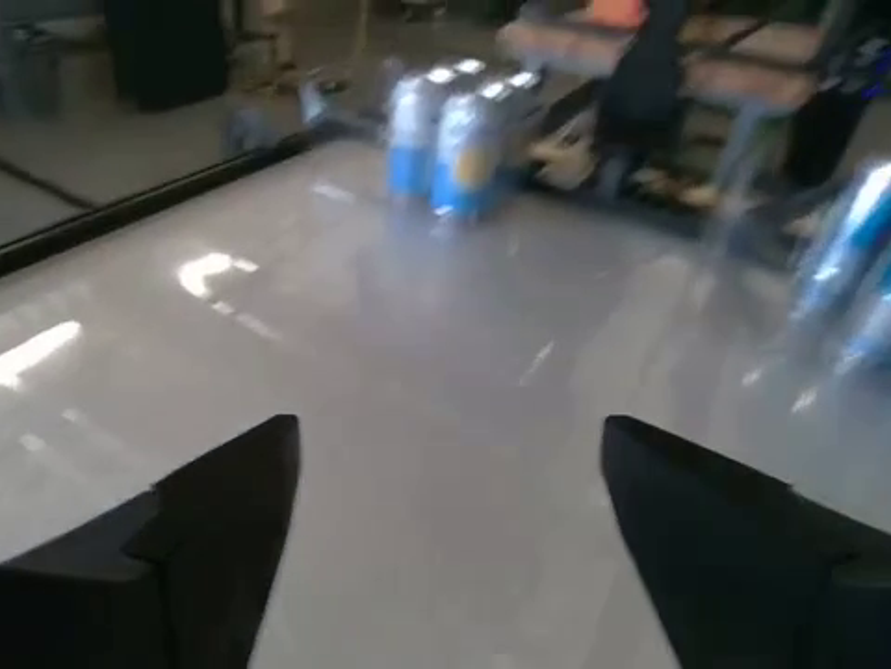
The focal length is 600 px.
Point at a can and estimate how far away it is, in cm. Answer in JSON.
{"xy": [865, 216], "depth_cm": 51.2}
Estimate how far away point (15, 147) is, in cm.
267.9
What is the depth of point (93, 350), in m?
0.435
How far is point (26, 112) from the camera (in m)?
3.039
